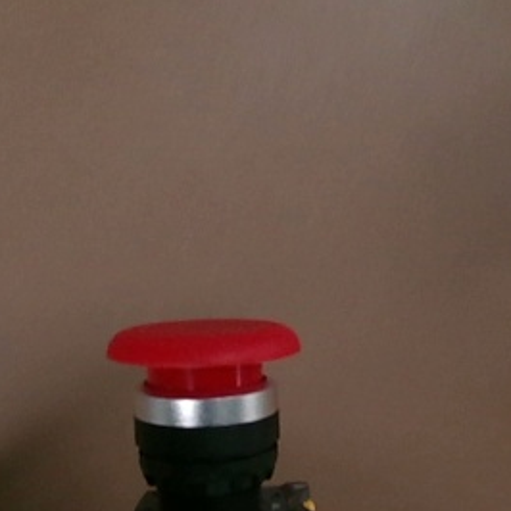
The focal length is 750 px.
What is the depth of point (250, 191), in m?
0.38
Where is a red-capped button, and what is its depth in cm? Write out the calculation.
Position in the image: (198, 358)
Edge pixels: (110, 358), (279, 358)
Span in the image = 279 − 110 = 169 px
True span ≈ 3.3 cm
Distance = focal length × true span ÷ span in the image = 750 × 3.3 ÷ 169 = 14.6 cm
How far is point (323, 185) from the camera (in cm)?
38.3
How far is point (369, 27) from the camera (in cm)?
37.4
